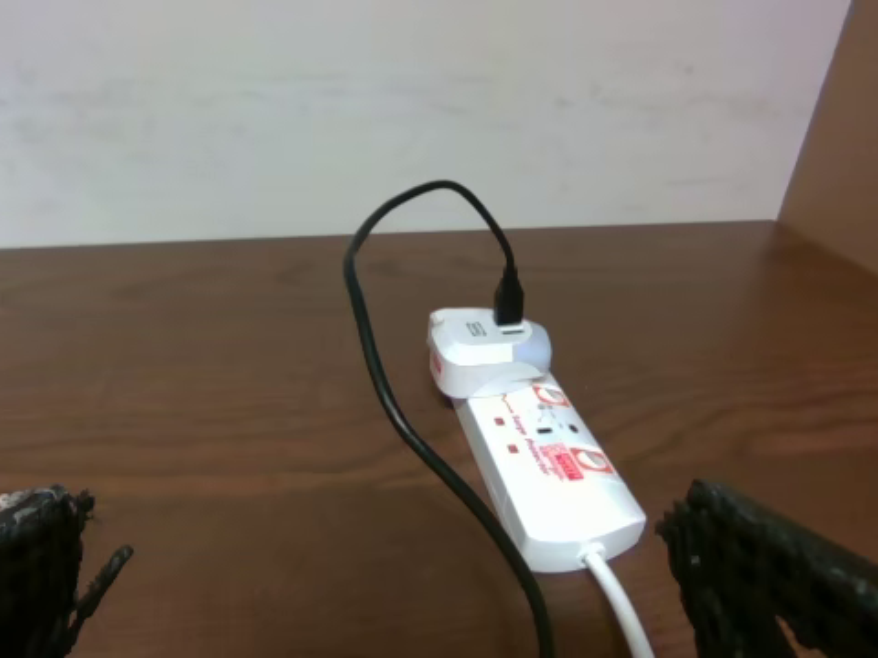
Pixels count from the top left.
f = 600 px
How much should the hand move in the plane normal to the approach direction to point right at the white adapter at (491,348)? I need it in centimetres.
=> 7.1 centimetres to the right / 8.4 centimetres down
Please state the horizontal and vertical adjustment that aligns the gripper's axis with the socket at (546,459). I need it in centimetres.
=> 9.3 centimetres to the right / 12.1 centimetres down
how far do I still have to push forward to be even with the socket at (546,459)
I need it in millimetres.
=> Around 182 millimetres
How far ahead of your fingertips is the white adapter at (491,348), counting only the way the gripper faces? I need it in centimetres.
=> Around 23.8 centimetres
